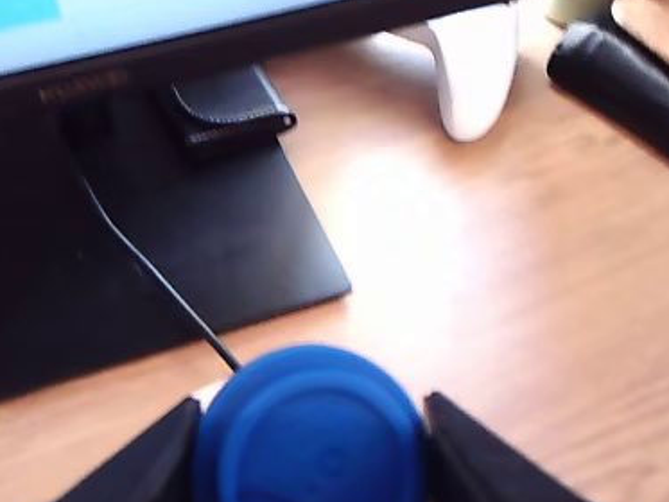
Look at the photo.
* **the blue coffee capsule located at (311, 468) z distance from camera (millimetres):** 111
* **camera-nearest of the spot at (494, 185) and the spot at (140, 409):** spot at (140, 409)
* **estimated depth of the spot at (447, 472) (millimetres):** 112
* **sensor-to-spot at (529, 135) distance (millimetres):** 448
* **depth separation the spot at (341, 443) to the spot at (65, 198) (millimetres):** 290
* **viewer distance to the spot at (646, 18) (millimetres):** 434
